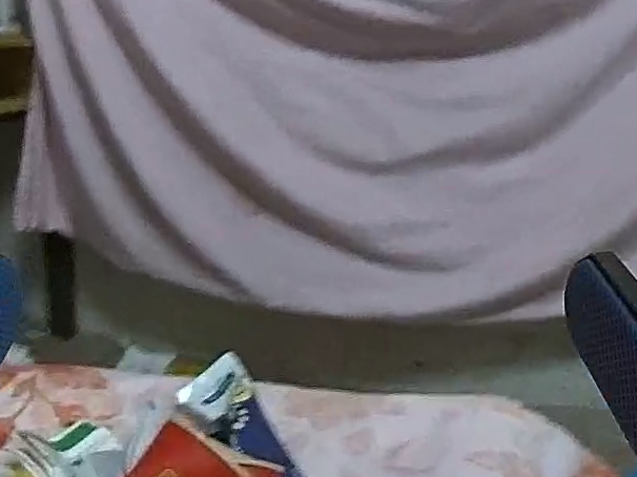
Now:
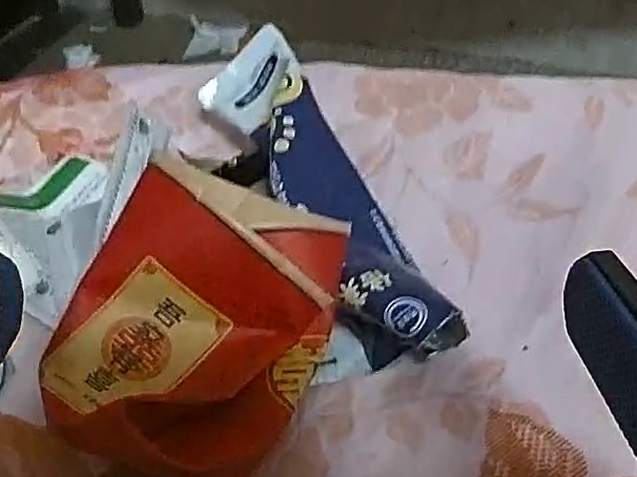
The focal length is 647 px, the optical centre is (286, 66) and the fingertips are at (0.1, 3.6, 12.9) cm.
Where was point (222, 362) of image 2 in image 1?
out of view
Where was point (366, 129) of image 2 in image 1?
[291, 424]
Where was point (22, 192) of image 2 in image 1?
[48, 439]
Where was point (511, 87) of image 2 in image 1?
[392, 401]
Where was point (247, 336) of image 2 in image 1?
out of view
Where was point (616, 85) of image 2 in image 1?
[472, 399]
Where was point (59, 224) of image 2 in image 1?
[81, 460]
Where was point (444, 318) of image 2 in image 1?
out of view
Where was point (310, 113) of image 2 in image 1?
[255, 410]
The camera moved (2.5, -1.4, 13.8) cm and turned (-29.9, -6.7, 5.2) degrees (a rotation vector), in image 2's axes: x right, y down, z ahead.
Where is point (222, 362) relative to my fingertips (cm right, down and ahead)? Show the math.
Match in image 1: out of view, so can't triangulate
Depth by eye: about 14.4 cm
Right of the camera: about -1.6 cm
Down from the camera: about 7.1 cm
Offset = (right, down, depth) - fingertips = (-1.6, 7.1, 14.4) - (0.1, 3.6, 12.9) = (-1.7, 3.5, 1.5) cm
Between the fingers? no
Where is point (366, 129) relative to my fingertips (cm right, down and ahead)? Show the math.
Match in image 1: (291, 424)
Lens distortion: too large to triangulate
Depth by eye: about 25.8 cm
Right of the camera = (x - centre x) * depth / focal length = (366 - 286) * 25.8 / 647 = 3.2 cm
Down from the camera = (y - centre y) * depth / focal length = (129 - 66) * 25.8 / 647 = 2.5 cm
Offset = (right, down, depth) - fingertips = (3.2, 2.5, 25.8) - (0.1, 3.6, 12.9) = (3.1, -1.1, 12.9) cm
Between the fingers? no
